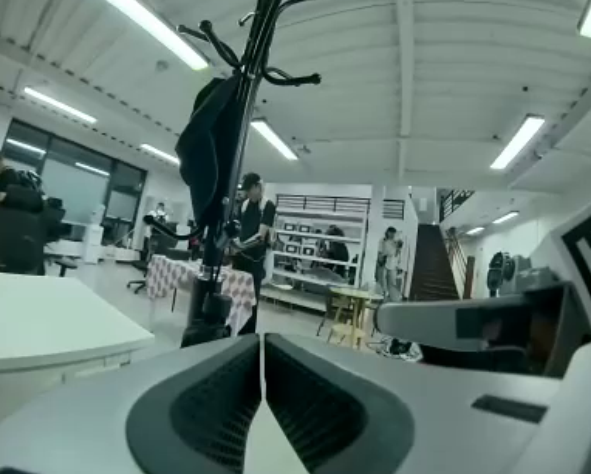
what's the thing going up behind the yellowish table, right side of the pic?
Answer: It's a staircase going up to an upper level.
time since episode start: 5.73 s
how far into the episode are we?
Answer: We're 5.73 s into the episode.
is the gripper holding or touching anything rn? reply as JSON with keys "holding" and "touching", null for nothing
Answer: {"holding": null, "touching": null}
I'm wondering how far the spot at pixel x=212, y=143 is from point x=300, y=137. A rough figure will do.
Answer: 11 ft.
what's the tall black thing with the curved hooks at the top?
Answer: It's a coat rack.
